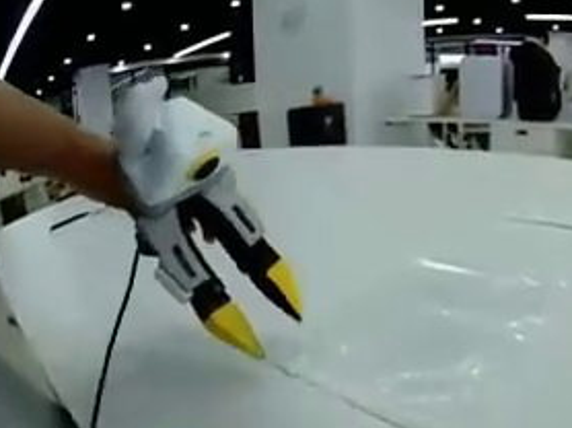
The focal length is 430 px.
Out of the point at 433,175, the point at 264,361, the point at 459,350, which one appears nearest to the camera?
the point at 459,350

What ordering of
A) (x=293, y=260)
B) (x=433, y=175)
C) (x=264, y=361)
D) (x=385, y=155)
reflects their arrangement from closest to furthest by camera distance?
(x=264, y=361), (x=293, y=260), (x=433, y=175), (x=385, y=155)

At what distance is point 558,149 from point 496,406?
231.1 cm

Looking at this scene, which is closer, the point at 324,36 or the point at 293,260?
the point at 293,260

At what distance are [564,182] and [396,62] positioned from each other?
8.030 feet

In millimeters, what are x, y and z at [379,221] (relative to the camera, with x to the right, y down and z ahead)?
(140, 11, 643)

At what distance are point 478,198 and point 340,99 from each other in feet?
7.50

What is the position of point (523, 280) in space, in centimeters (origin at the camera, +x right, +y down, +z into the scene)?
(23.4, 6.4, 38.3)

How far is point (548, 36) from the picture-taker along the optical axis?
4.43m

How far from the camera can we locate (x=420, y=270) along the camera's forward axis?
44.9 centimetres

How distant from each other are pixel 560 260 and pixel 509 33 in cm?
550.7

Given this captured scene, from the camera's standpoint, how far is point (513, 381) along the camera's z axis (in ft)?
0.81

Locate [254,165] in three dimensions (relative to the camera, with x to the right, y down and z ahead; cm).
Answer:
(-10.6, -15.3, 139.3)

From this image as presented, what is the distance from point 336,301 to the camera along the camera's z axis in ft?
1.35

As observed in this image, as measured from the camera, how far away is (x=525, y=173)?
2.824 ft

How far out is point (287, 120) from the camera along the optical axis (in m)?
3.19

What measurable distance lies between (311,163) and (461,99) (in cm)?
160.9

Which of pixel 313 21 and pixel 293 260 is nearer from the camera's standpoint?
pixel 293 260

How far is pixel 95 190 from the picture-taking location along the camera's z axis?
32.1 cm

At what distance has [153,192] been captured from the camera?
27.5 centimetres

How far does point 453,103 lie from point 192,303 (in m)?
2.64

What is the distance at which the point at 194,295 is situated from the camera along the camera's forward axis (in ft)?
1.02

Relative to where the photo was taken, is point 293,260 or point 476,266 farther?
point 293,260
